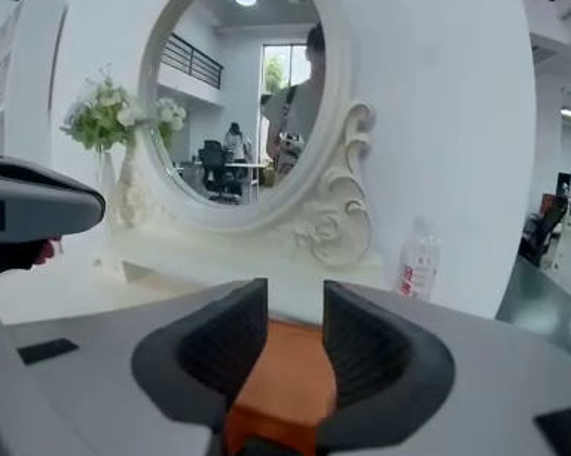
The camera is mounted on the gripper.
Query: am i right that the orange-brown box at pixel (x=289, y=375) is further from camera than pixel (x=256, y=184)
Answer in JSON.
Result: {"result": false}
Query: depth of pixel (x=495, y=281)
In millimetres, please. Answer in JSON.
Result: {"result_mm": 397}
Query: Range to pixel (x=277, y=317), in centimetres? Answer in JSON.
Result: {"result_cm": 35.8}
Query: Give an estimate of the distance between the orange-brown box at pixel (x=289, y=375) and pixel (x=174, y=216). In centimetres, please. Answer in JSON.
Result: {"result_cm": 42.0}
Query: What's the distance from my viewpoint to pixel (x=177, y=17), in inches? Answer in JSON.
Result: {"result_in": 14.7}
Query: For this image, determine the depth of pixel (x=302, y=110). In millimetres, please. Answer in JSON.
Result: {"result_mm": 398}
